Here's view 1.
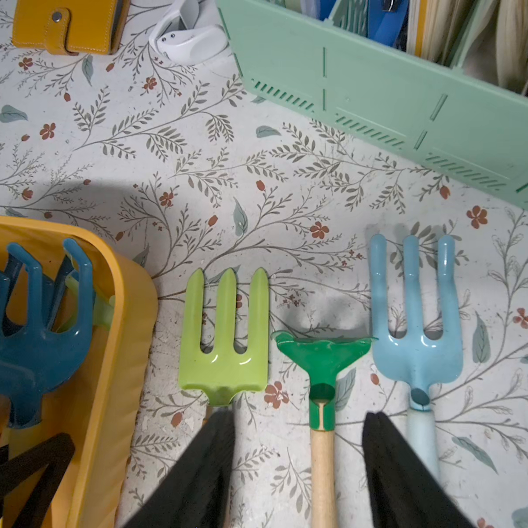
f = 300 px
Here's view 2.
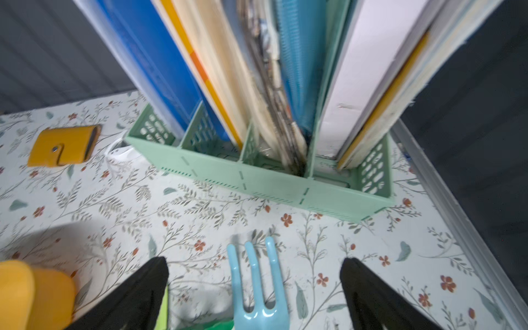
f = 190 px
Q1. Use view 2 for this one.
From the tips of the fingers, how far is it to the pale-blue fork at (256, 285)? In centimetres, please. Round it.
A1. ~17 cm

